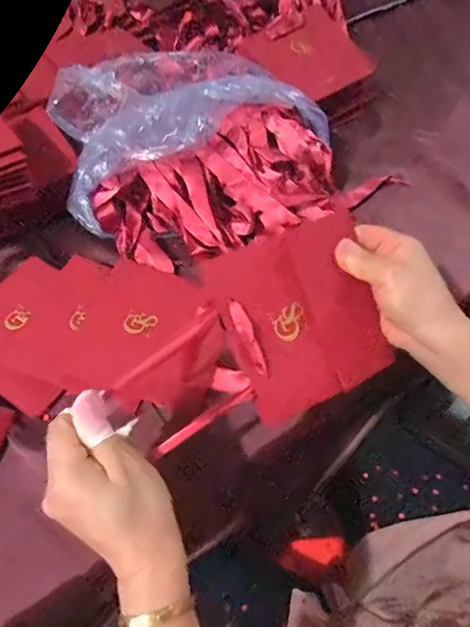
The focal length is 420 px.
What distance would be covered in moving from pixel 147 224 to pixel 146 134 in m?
0.10

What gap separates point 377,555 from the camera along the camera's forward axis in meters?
0.49

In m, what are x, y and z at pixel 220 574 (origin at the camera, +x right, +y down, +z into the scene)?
(-0.016, 0.303, 0.493)

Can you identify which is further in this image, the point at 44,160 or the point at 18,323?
the point at 44,160

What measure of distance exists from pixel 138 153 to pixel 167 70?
0.18 m

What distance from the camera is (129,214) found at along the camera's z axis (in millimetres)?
506

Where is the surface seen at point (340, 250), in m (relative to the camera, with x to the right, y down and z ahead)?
(0.087, -0.052, 0.349)

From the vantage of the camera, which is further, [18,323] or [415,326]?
[18,323]

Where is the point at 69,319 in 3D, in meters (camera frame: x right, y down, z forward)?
(-0.171, 0.006, 0.438)

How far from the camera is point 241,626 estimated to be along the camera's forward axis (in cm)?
45.6

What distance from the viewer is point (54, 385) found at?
0.41 m

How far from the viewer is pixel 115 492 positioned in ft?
0.86

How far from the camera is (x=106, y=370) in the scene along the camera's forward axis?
0.41 m

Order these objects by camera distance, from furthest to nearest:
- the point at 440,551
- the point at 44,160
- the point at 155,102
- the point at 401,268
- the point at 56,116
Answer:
the point at 44,160, the point at 56,116, the point at 155,102, the point at 440,551, the point at 401,268

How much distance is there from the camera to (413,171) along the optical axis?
1.846 feet

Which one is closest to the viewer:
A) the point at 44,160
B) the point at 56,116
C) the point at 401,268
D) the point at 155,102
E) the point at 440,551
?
the point at 401,268

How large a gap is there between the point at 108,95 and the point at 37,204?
178 millimetres

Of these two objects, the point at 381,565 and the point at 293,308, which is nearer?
the point at 293,308

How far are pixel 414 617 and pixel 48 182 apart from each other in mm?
699

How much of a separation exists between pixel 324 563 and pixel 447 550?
22.5 centimetres

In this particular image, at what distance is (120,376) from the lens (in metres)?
0.41

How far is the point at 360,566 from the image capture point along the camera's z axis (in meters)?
0.50
